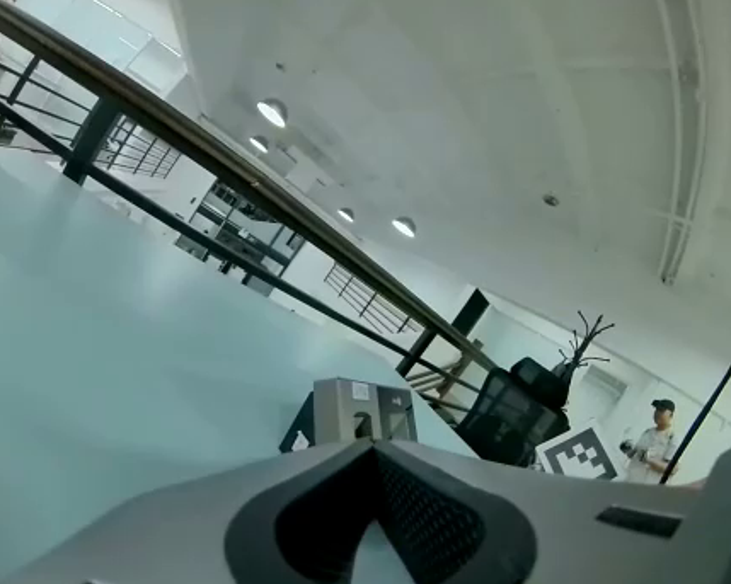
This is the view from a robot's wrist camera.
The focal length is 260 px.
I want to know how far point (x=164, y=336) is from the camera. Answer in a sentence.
Measured from the camera, point (x=164, y=336) is 10.0in away.
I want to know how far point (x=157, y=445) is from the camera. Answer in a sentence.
Measured from the camera, point (x=157, y=445) is 5.4in away.
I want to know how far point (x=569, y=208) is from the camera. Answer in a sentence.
Measured from the camera, point (x=569, y=208) is 89.6in away.
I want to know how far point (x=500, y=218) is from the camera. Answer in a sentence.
Measured from the camera, point (x=500, y=218) is 121.7in away.
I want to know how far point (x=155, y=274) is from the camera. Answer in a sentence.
Measured from the camera, point (x=155, y=274) is 14.1in away.
